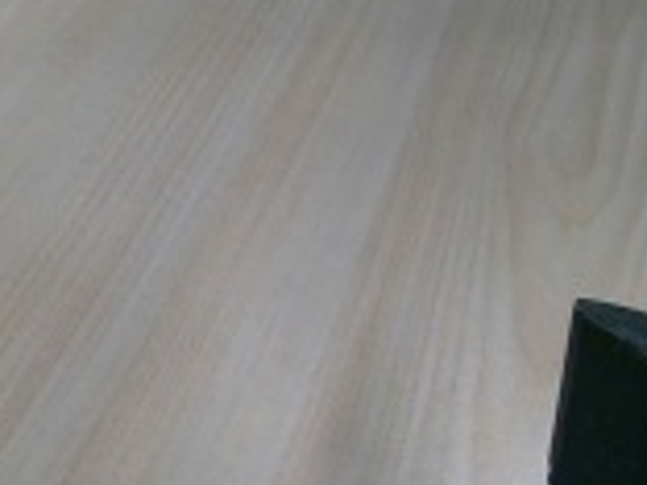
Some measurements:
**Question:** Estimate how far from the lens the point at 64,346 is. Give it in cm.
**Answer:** 15.0 centimeters

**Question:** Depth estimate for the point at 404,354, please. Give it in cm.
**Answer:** 16.3 centimeters

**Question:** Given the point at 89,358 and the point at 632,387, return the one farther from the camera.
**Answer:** the point at 89,358

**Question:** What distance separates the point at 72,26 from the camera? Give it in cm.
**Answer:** 20.2 centimeters

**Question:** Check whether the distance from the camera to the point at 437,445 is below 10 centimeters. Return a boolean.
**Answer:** false

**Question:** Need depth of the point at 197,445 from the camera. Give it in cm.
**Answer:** 14.4 centimeters

